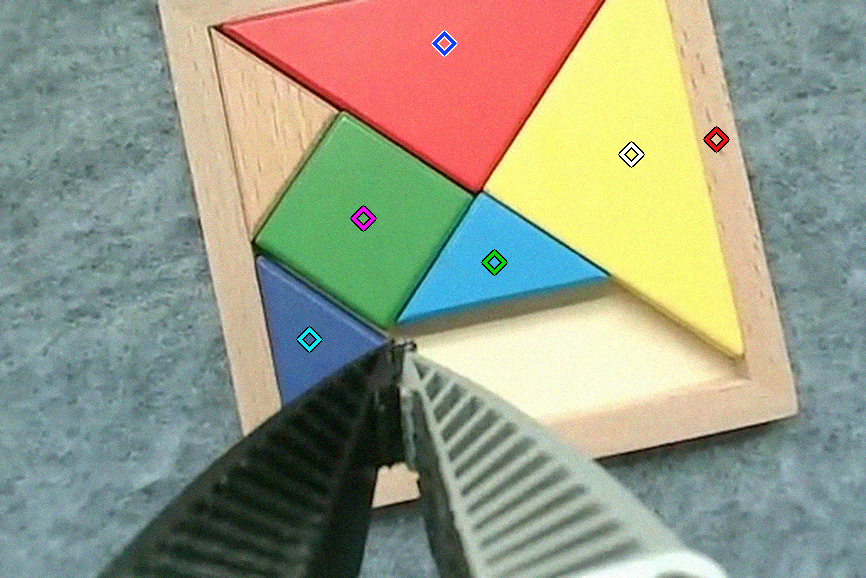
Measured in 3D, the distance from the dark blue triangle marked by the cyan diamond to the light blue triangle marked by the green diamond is 44 mm.
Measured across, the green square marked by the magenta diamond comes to 35 mm.
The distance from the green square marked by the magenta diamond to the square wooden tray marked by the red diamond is 80 mm.
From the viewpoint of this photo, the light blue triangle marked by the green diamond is 167 mm away.
